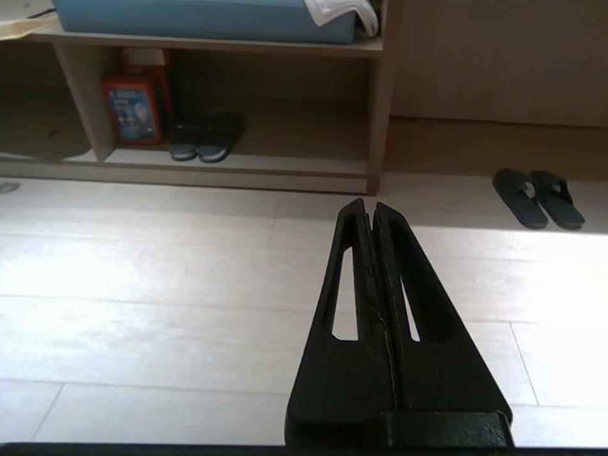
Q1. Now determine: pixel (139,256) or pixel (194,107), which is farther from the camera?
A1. Pixel (194,107).

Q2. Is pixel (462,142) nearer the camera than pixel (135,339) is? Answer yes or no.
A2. No.

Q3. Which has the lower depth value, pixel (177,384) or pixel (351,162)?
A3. Pixel (177,384).

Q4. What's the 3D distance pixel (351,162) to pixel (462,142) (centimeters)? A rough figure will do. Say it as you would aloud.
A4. Fifty centimetres.

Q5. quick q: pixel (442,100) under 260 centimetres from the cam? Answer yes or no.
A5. Yes.

